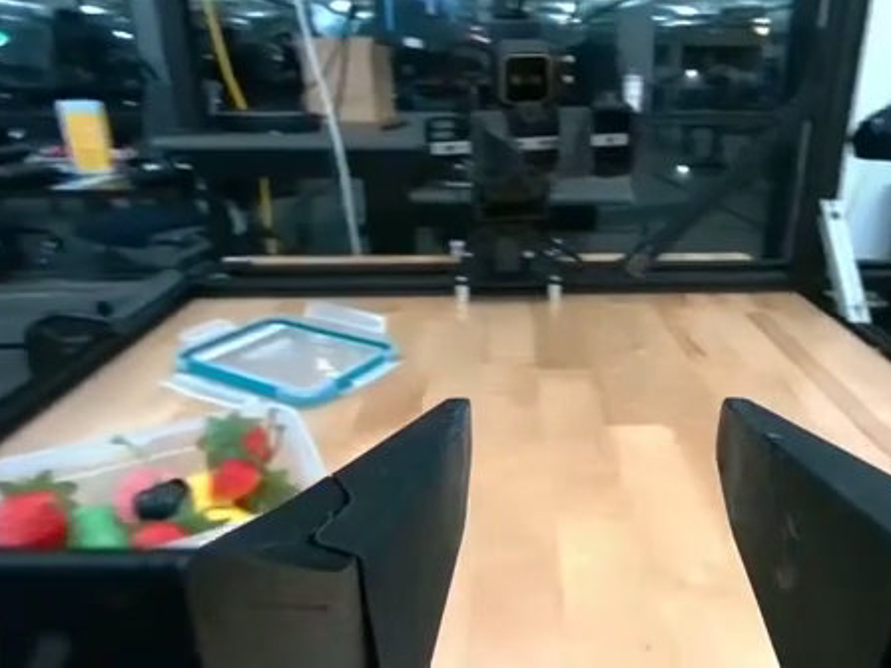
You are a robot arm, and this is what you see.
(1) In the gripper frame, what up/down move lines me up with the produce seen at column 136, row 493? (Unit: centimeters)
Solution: It's 14.0 cm down.
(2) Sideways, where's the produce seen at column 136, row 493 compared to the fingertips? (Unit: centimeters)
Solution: It comes to 21.5 cm to the left.
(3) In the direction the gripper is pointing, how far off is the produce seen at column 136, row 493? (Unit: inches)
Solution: About 6.9 in.
